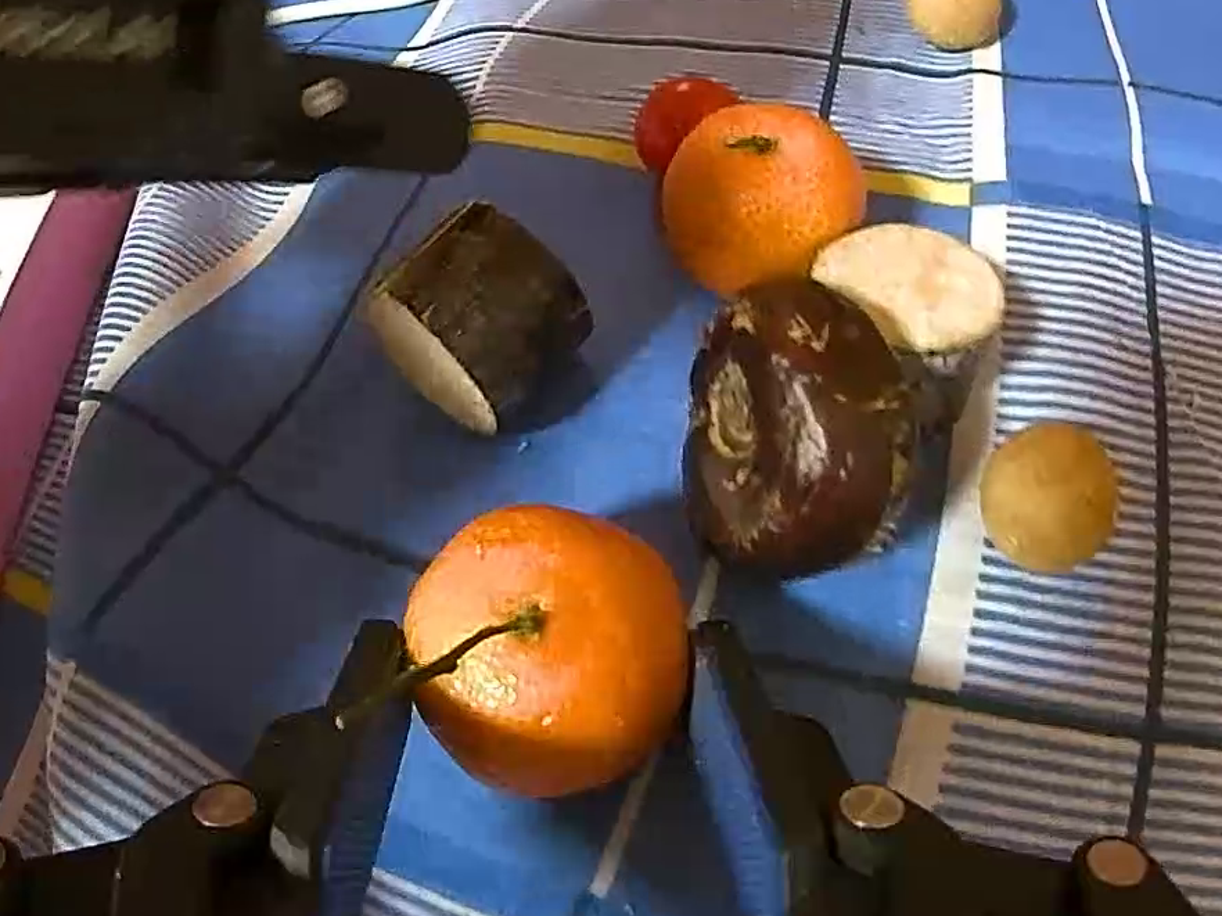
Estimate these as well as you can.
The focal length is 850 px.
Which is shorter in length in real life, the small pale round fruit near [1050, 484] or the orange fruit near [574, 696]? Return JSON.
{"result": "small pale round fruit"}

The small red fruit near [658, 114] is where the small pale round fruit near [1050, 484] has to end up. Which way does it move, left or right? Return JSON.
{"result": "left"}

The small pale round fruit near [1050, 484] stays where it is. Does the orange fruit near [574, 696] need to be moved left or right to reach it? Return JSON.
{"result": "right"}

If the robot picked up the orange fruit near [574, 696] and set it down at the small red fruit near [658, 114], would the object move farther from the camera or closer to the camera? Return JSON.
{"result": "farther"}

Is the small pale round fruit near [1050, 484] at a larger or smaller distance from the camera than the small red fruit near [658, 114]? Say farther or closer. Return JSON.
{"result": "closer"}

